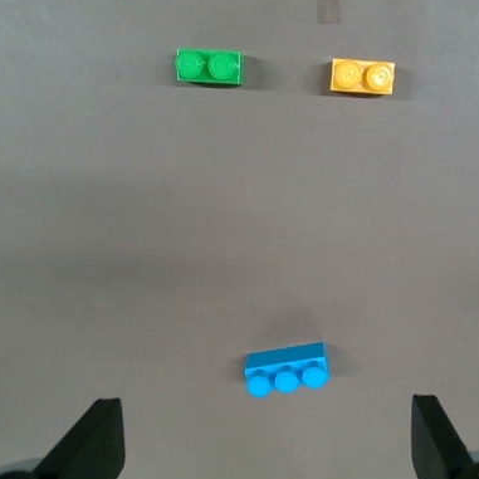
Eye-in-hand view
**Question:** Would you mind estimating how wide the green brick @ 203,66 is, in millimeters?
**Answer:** Approximately 32 millimeters

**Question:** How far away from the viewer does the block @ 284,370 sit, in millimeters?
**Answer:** Approximately 555 millimeters

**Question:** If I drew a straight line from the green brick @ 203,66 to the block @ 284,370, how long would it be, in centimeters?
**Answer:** Approximately 34 centimeters

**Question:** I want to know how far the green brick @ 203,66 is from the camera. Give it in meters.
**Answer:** Approximately 0.48 meters

